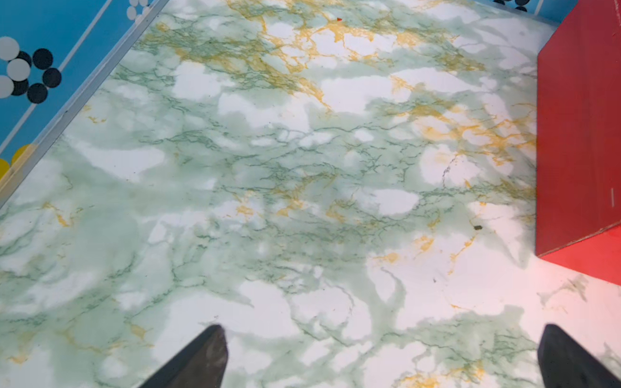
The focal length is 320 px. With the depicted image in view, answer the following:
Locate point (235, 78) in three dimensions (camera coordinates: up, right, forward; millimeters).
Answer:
(107, -69, 322)

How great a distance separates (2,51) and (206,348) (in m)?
0.32

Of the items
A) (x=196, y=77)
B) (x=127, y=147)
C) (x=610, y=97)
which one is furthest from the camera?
(x=196, y=77)

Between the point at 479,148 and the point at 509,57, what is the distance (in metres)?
0.14

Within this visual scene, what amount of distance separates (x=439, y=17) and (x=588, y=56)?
0.594 feet

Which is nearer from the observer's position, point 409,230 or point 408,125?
point 409,230

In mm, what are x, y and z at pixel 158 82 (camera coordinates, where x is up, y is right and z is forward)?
(97, -134, 318)

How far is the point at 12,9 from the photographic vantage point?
29.1 cm

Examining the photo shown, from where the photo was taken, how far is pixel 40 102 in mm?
335

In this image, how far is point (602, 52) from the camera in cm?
21.2

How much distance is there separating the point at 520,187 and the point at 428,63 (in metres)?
0.16

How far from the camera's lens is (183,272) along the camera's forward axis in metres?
0.26

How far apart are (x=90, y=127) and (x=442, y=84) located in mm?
325

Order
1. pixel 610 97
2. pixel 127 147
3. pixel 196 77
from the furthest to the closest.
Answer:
pixel 196 77 → pixel 127 147 → pixel 610 97

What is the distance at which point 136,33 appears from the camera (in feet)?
1.31

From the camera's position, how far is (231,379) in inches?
9.12

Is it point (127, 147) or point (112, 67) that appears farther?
point (112, 67)

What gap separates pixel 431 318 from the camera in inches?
9.39

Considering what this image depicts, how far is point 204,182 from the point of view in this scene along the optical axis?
0.28 m

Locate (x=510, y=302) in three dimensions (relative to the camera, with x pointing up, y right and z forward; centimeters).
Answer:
(-8.2, 16.1, 24.0)

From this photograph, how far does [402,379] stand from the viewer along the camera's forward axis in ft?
0.74

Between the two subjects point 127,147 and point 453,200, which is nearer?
point 453,200

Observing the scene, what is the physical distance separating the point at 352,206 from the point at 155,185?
15.6 centimetres
